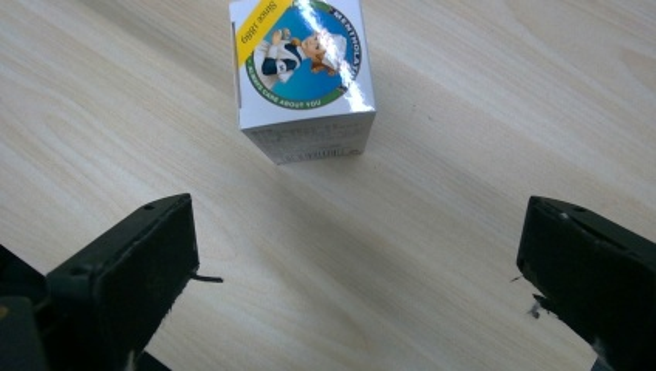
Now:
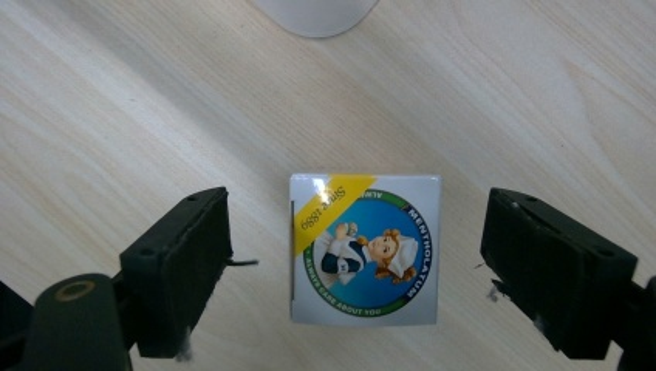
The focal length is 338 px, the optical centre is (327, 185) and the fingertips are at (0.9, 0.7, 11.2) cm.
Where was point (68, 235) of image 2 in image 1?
[46, 172]
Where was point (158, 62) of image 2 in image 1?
[128, 10]
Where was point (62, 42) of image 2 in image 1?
[46, 5]
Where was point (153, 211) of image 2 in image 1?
[130, 140]
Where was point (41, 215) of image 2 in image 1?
[19, 156]
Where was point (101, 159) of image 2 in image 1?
[78, 97]
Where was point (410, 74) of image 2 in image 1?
out of view
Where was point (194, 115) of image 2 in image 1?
[160, 48]
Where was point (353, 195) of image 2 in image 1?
[283, 6]
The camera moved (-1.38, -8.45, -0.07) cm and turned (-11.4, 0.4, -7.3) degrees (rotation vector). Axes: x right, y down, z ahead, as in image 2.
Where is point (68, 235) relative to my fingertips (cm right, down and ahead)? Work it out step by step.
In image 1: (46, 172)
Lens distortion: small
With the camera's turn undone = (46, 172) rotated by (11.4, -0.4, 7.3) degrees = (39, 65)
Shift in y = 65 − 235 = -170 px
Pixels from centre = 65 − 185 = -120 px
Depth = (focal length × move down − pixels from centre × move ahead) ÷ shift = (338 × (-8.45) − (-120) × (-0.07)) ÷ (-170) = (-2856.1 − 8.4) ÷ (-170) = -2864.5 ÷ (-170) = 16.9 cm
Right of the camera ≈ -13.1 cm
Down from the camera ≈ 2.6 cm
Offset = (right, down, depth) − fingertips = (-13.1, 2.6, 16.9) − (0.9, 0.7, 11.2) = (-14.0, 1.9, 5.7) cm
Between the fingers? no
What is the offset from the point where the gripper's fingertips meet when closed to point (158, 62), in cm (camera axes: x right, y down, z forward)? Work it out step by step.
In image 1: (128, 10)
Lens distortion: small
With the camera's turn undone = (128, 10) rotated by (11.4, -0.4, 7.3) degrees = (127, -117)
Shift in y = -117 − 62 = -179 px
Pixels from centre = -117 − 185 = -302 px
Depth = (focal length × move down − pixels from centre × move ahead) ÷ shift = (338 × (-8.45) − (-302) × (-0.07)) ÷ (-179) = (-2856.1 − 21.14) ÷ (-179) = -2877.24 ÷ (-179) = 16.1 cm
Right of the camera = (x − centre x) × depth ÷ focal length = (158 − 327) × 16.1 ÷ 338 = -8.1 cm
Down from the camera = (y − centre y) × depth ÷ focal length = (62 − 185) × 16.1 ÷ 338 = -5.9 cm
Offset = (right, down, depth) − fingertips = (-8.1, -5.9, 16.1) − (0.9, 0.7, 11.2) = (-9.0, -6.6, 4.9) cm
Between the fingers? no
